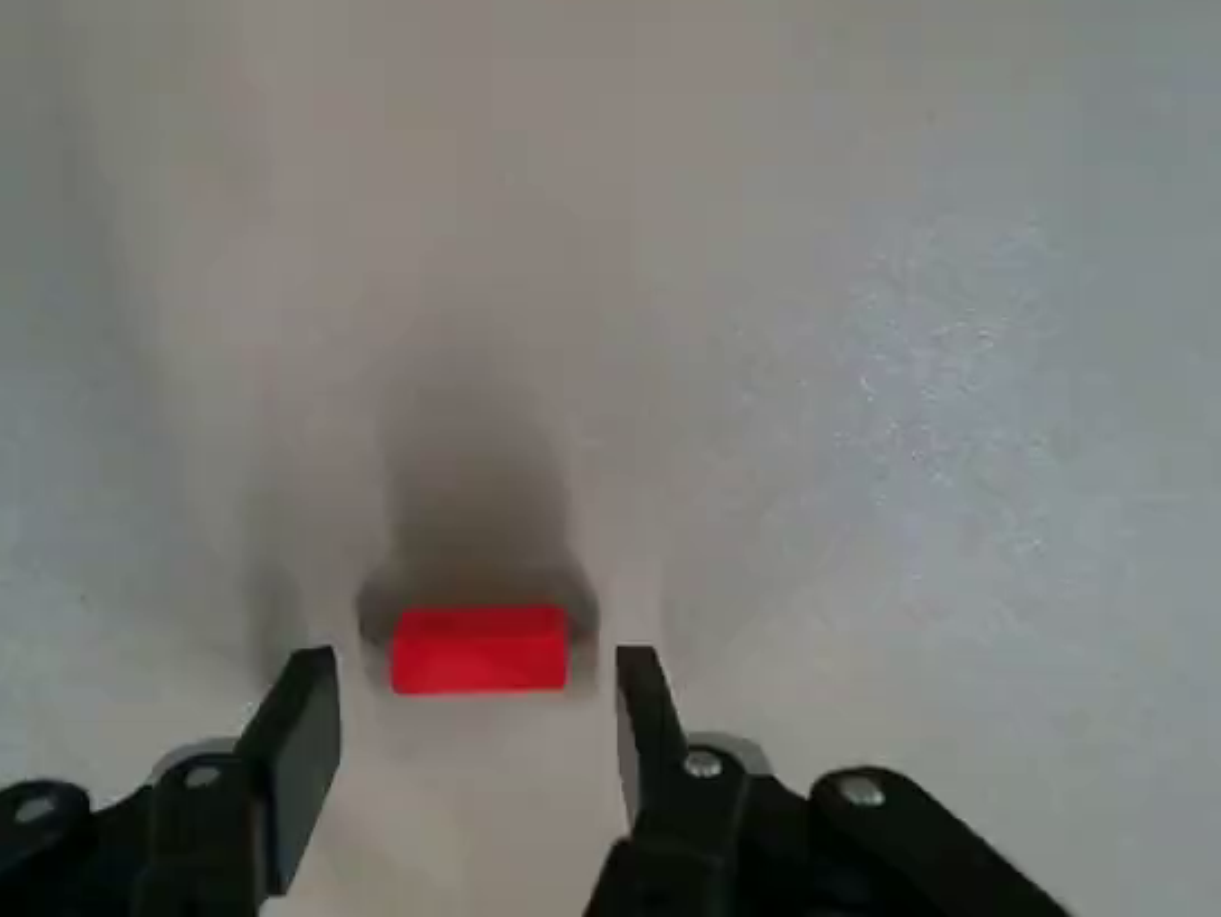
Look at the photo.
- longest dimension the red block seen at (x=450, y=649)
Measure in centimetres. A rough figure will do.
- 3 cm
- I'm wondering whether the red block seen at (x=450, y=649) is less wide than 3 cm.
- Yes
